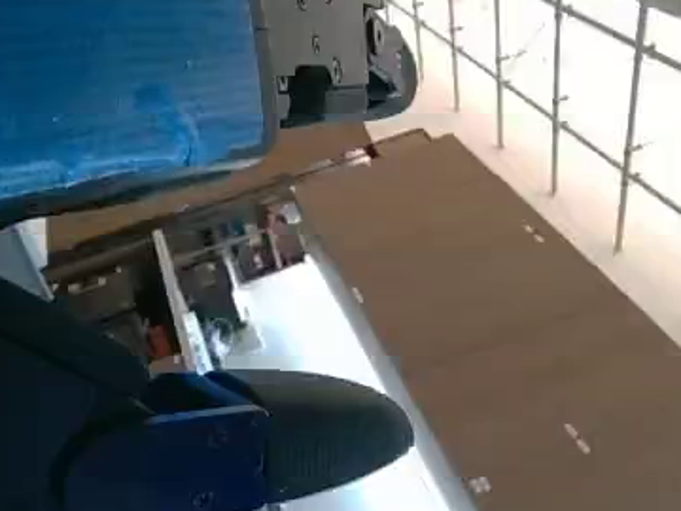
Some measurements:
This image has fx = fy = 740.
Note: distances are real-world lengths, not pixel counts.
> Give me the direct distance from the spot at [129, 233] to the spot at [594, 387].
2.73m.
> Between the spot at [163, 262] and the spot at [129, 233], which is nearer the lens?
The spot at [163, 262].
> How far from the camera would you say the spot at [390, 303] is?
2.87m.
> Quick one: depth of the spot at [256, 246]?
4.12m.
